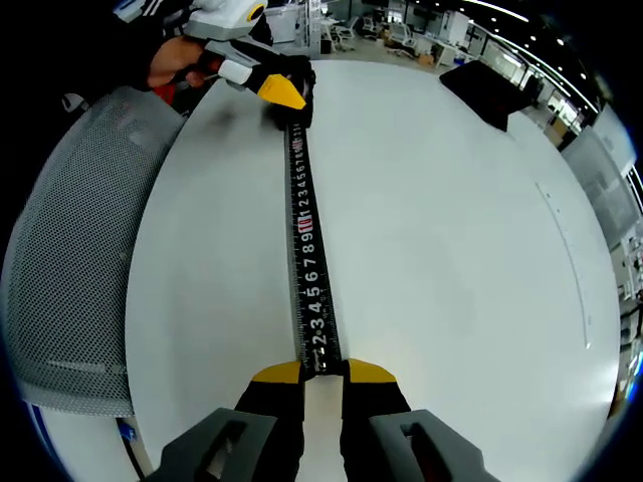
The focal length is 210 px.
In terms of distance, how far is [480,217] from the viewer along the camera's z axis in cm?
16.9

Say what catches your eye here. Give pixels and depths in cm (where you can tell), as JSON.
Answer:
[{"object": "mesh chair", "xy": [70, 251]}, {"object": "blade", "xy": [306, 251], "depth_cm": 14.1}]

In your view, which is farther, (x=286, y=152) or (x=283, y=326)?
(x=286, y=152)

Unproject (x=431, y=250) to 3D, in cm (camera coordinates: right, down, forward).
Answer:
(8.7, -0.4, 15.7)

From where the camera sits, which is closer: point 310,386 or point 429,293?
point 310,386

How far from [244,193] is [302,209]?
0.071 m

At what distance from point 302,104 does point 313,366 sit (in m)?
0.226

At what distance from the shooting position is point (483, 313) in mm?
135

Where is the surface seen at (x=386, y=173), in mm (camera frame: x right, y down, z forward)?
(61, -80, 192)

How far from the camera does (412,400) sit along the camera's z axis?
4.47 inches

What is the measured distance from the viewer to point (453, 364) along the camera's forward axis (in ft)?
0.399

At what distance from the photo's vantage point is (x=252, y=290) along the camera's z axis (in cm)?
14.5

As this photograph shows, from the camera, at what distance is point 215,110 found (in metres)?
0.266

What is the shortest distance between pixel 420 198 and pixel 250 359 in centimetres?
19.3

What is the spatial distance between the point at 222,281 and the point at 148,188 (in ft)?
0.698

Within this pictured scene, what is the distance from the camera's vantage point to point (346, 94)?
0.266 meters

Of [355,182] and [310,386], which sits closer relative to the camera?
[310,386]

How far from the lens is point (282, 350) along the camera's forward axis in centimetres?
12.9
